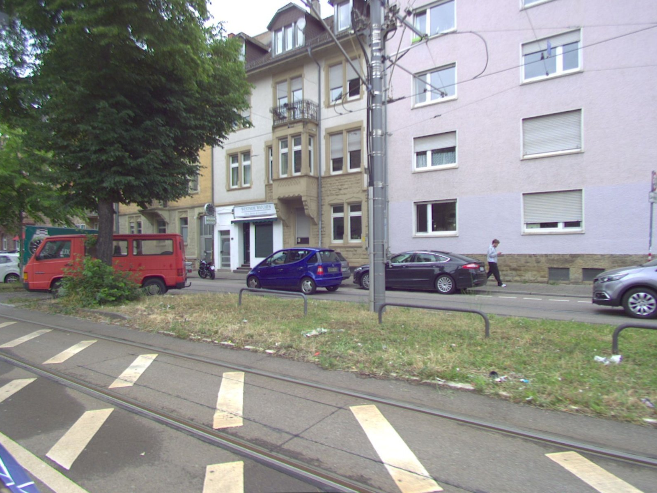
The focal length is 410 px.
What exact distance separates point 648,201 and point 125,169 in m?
16.4

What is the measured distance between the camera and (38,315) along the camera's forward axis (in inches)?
382

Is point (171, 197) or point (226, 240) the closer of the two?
point (171, 197)

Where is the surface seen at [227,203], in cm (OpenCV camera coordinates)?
(-639, -264, 2581)

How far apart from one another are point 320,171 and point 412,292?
31.9 ft

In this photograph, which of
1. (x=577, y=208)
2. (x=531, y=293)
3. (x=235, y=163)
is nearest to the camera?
(x=531, y=293)

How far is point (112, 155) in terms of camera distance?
9.80 metres

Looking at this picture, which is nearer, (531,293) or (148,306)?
(148,306)

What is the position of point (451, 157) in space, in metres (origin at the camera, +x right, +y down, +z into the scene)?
(5.41, -3.81, 18.11)

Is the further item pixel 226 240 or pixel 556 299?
pixel 226 240

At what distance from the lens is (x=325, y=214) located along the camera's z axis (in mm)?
21615

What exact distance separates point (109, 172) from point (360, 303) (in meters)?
7.34

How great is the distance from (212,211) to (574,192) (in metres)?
19.7

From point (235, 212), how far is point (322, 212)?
6628 mm

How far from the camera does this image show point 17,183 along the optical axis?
1577cm

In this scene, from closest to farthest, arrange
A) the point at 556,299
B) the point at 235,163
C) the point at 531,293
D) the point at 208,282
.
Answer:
the point at 556,299 → the point at 531,293 → the point at 208,282 → the point at 235,163

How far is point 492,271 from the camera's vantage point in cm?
1571

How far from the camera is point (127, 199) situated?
11696 mm

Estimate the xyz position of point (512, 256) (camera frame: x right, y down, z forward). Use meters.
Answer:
(7.32, 0.40, 16.55)

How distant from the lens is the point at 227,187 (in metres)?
25.9

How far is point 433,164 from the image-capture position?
18590 millimetres

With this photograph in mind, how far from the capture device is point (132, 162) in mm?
9866

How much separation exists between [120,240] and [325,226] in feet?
37.0
